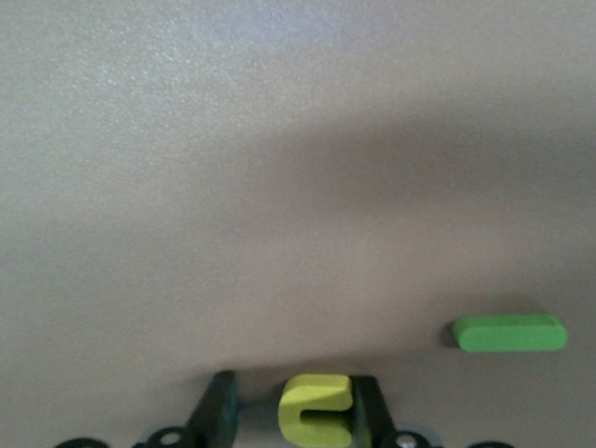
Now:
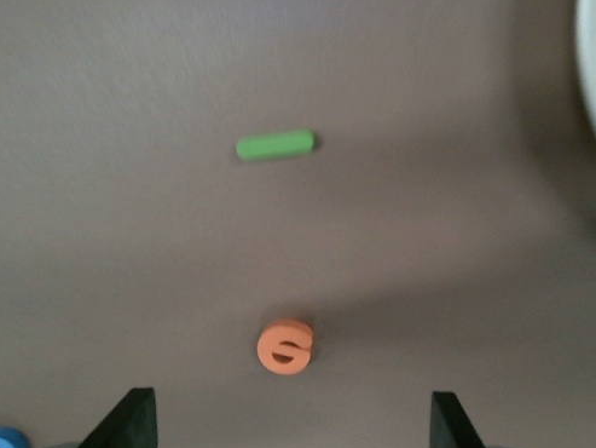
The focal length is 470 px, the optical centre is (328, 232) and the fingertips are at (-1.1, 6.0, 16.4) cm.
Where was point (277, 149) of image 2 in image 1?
[517, 346]
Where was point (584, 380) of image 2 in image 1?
out of view
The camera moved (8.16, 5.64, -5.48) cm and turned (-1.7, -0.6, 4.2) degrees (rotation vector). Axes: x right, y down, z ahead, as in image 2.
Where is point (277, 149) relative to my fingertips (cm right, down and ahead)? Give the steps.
In image 1: (517, 346)
Lens distortion: small
With the camera's turn undone = (517, 346) rotated by (1.7, 0.6, -4.2) degrees = (529, 318)
Shift in x = 529 - 277 = 252 px
Pixels from centre = 529 - 328 = 201 px
Depth = (focal length * move right - pixels from centre * move ahead) / shift = (470 * 8.16 - 201 * (-5.48)) / 252 = (3835.2 - (-1101.48)) / 252 = 4936.68 / 252 = 19.6 cm
Right of the camera = (x - centre x) * depth / focal length = (277 - 328) * 19.6 / 470 = -2.1 cm
Down from the camera = (y - centre y) * depth / focal length = (149 - 232) * 19.6 / 470 = -3.5 cm
Offset = (right, down, depth) - fingertips = (-2.1, -3.5, 19.6) - (-1.1, 6.0, 16.4) = (-1.0, -9.5, 3.2) cm
Would the fingertips close on that exact spot? no
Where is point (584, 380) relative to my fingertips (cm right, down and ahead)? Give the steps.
In image 1: out of view, so can't triangulate
Depth by eye ~ 22.4 cm
Right of the camera ~ 12.4 cm
Down from the camera ~ 7.2 cm
Offset = (right, down, depth) - fingertips = (12.4, 7.2, 22.4) - (-1.1, 6.0, 16.4) = (13.5, 1.2, 6.0) cm
Would the fingertips close on that exact spot? no
